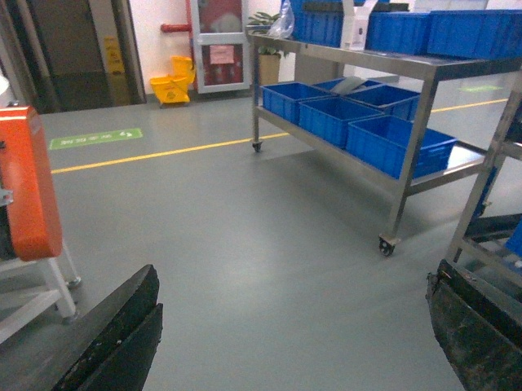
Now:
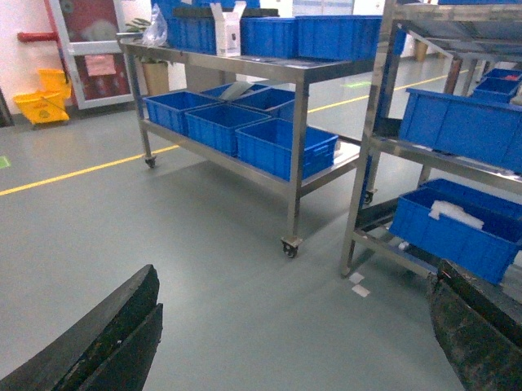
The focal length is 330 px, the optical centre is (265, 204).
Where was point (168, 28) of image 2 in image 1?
[295, 21]
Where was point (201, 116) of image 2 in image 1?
[315, 106]
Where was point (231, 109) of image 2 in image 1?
[342, 103]
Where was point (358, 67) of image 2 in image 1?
[497, 66]
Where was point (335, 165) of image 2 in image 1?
[448, 170]
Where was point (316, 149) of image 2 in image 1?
[431, 150]
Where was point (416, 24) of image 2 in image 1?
out of view
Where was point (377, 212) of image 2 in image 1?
[492, 224]
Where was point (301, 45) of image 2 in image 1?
[432, 41]
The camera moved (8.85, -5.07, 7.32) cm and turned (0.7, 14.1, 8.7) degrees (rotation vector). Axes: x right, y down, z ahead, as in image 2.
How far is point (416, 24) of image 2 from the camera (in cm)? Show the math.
Same point in image 1: out of view, so can't triangulate
Estimated depth ≈ 100.6 cm
